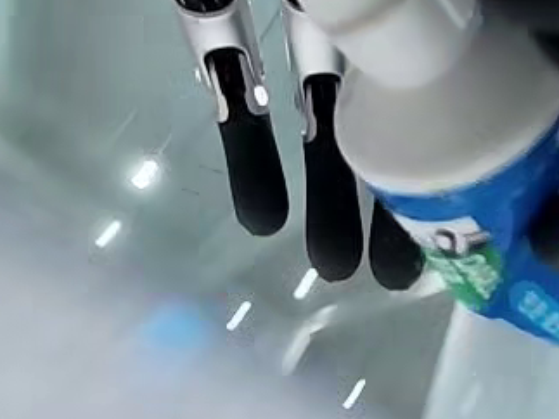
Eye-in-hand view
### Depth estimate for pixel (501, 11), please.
61 mm.

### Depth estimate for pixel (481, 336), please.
571 mm.

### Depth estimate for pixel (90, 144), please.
466 mm.

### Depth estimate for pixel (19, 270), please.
419 mm.

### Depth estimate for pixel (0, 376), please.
395 mm.

